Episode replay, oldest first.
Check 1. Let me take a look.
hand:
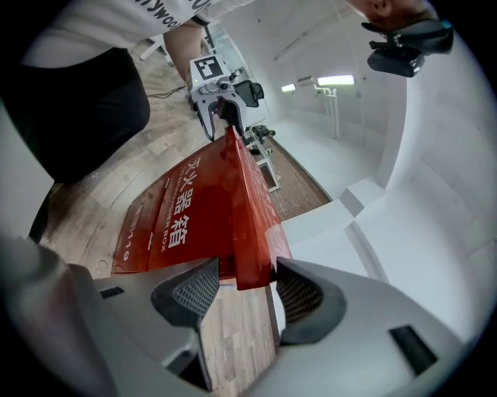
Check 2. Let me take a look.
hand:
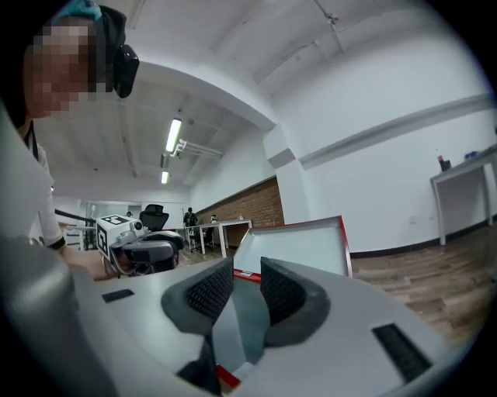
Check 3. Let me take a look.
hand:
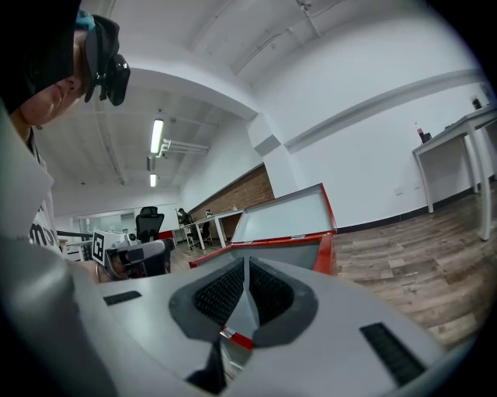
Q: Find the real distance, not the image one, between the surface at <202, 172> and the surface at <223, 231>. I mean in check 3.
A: 6.6 ft
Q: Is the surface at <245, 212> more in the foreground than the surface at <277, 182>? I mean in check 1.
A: yep
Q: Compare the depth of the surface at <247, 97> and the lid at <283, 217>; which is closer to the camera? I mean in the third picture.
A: the lid at <283, 217>
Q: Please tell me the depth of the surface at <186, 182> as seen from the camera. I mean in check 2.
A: 18.6 ft
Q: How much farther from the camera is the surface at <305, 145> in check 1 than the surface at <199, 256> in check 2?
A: 1.3 ft
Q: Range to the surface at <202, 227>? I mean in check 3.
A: 10.4 ft
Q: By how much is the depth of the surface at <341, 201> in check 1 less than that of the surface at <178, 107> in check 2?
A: 1.9 ft
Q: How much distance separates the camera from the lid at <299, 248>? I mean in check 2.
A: 1.0 ft
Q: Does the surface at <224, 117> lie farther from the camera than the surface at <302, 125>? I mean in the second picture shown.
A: yep
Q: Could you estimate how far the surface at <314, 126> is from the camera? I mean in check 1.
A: 11.1 ft
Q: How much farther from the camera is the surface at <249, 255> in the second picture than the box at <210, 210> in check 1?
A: 0.8 ft
